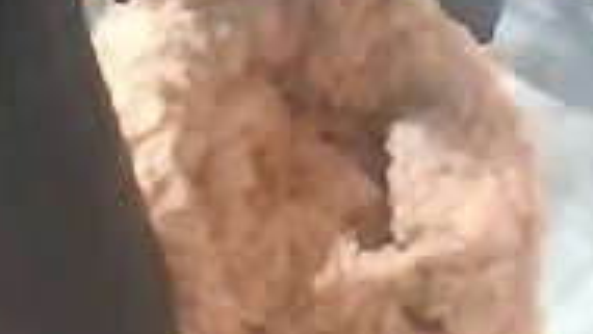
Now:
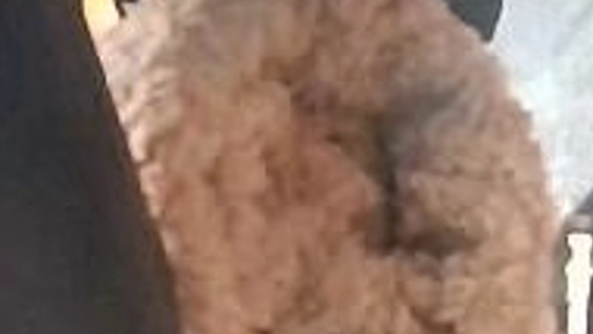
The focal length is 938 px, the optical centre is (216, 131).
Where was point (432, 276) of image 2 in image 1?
moved
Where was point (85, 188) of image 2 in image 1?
on the gripper
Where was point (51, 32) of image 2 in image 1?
on the gripper
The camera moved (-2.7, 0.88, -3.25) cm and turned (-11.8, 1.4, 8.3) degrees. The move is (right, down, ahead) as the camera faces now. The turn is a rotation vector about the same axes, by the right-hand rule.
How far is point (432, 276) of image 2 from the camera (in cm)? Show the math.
Same point in image 1: it moved, so can't triangulate
Depth ≈ 7.3 cm
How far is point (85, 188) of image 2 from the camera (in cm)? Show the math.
Same point in image 1: it moves with the camera, so can't triangulate
Depth ≈ 6.5 cm
